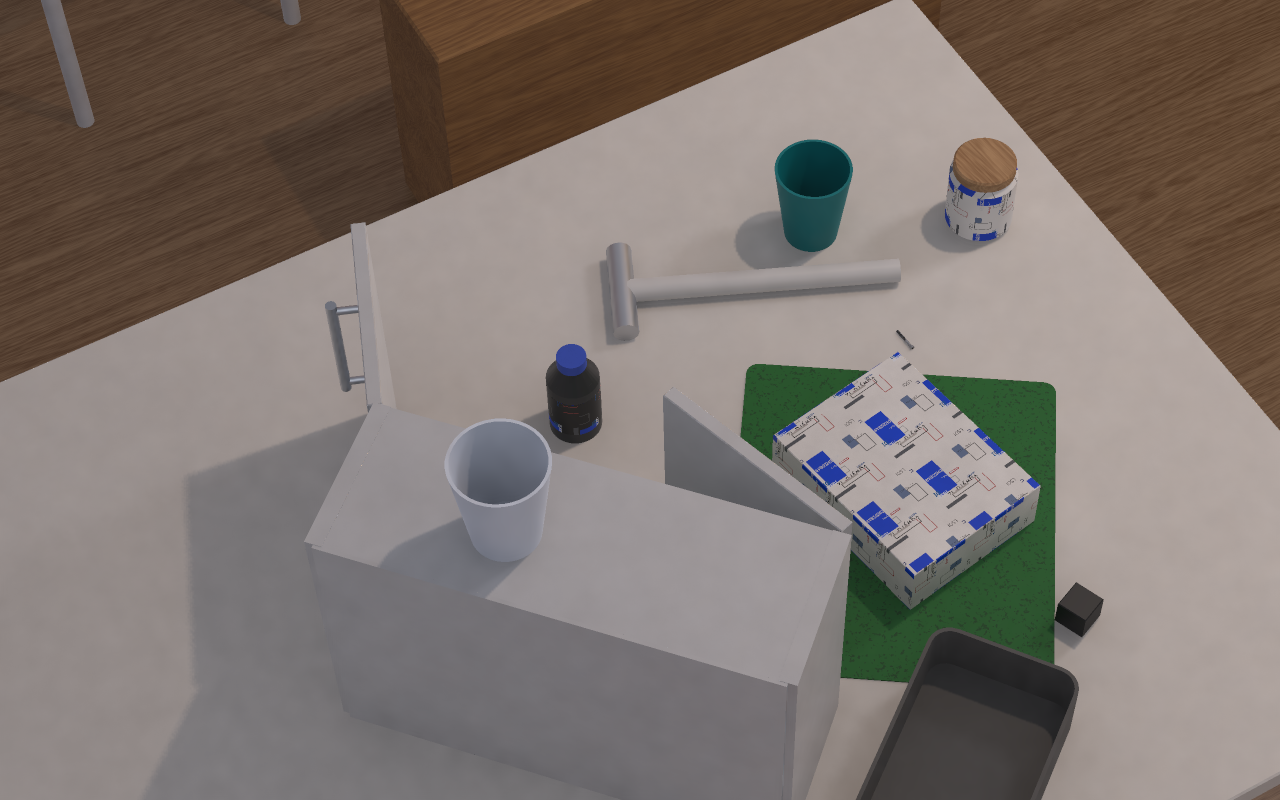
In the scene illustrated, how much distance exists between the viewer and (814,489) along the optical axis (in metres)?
2.577

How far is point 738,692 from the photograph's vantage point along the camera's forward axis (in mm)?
2195

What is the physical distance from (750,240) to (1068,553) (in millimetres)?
500

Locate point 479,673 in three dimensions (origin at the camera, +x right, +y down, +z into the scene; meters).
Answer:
(-0.142, 0.242, 2.328)

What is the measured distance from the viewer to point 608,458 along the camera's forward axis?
2.656 meters

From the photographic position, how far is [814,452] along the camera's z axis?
8.452 feet

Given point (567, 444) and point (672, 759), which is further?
point (567, 444)

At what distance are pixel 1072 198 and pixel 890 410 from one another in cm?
39.5

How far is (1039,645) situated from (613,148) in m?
0.757

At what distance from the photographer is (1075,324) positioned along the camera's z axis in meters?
2.741

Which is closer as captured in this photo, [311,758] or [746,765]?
[746,765]

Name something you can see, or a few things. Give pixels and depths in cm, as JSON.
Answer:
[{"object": "bottle", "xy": [574, 395], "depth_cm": 260.3}]

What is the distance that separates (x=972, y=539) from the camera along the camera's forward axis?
2.526 m

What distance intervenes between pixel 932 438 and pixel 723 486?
0.310m

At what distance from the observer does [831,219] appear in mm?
2759

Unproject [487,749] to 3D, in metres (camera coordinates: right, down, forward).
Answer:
(-0.142, 0.324, 2.446)

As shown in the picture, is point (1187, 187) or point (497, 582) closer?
point (497, 582)

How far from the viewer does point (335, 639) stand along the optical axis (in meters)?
2.372
